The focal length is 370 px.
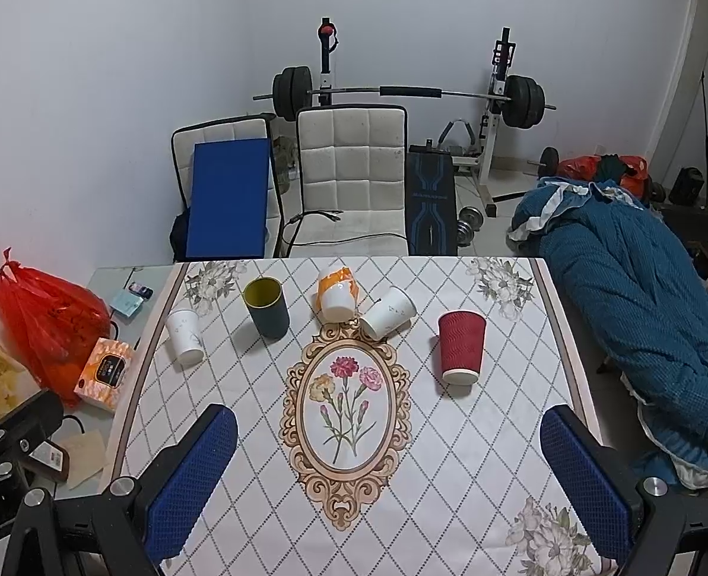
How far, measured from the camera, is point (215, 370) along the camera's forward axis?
638 mm

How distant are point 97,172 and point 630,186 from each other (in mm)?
2766

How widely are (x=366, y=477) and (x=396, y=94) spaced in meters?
1.87

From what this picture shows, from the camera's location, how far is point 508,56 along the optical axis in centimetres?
160.4

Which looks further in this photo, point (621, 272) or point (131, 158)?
point (621, 272)

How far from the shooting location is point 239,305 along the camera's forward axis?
29.05 inches

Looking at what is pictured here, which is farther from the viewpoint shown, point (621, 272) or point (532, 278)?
point (621, 272)

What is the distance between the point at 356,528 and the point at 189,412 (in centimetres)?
34.8

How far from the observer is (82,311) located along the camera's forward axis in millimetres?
614

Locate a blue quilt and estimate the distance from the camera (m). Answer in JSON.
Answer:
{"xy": [659, 326], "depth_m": 0.982}

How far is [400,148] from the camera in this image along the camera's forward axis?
49.23 inches

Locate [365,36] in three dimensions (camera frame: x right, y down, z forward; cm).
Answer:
(3.1, -148.6, 179.4)

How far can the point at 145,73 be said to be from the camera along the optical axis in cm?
94.3

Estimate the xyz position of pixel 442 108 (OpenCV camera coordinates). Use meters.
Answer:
(0.545, -1.163, 2.107)

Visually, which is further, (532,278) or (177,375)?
(532,278)

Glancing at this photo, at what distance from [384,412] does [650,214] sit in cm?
183.3

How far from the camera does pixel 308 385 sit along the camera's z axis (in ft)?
2.00

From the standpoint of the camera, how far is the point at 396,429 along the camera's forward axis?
0.55 m
